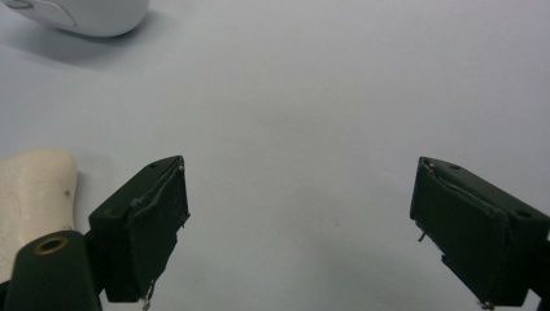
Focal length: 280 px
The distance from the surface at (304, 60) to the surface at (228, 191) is 12.3 centimeters.
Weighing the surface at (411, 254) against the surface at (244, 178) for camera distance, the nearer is the surface at (411, 254).
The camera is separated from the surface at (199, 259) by 14.1 centimeters.
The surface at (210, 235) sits 14.7 centimeters from the camera.
